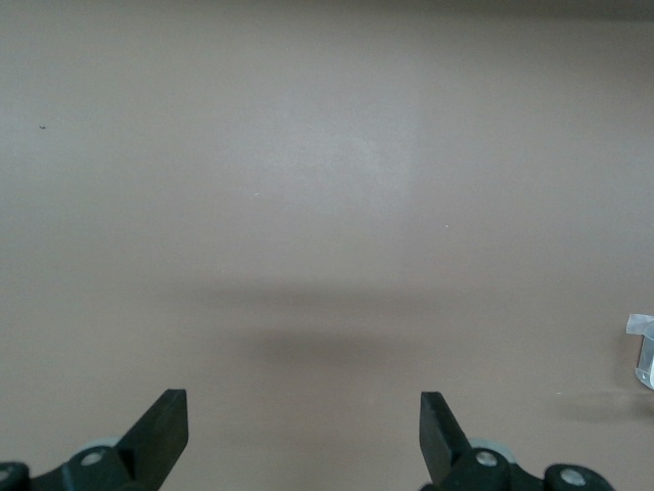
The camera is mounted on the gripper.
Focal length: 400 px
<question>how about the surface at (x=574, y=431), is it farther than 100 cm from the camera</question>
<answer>No</answer>
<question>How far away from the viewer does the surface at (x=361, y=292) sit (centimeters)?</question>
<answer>Around 57.5 cm.</answer>
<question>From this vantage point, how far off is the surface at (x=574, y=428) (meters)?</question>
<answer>I'd say 0.597 m.</answer>
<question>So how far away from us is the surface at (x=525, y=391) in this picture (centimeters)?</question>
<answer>Approximately 59.1 cm.</answer>
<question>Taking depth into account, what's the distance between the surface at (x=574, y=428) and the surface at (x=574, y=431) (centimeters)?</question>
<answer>It's about 0.5 cm.</answer>
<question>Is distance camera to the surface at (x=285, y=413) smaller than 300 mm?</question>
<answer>No</answer>
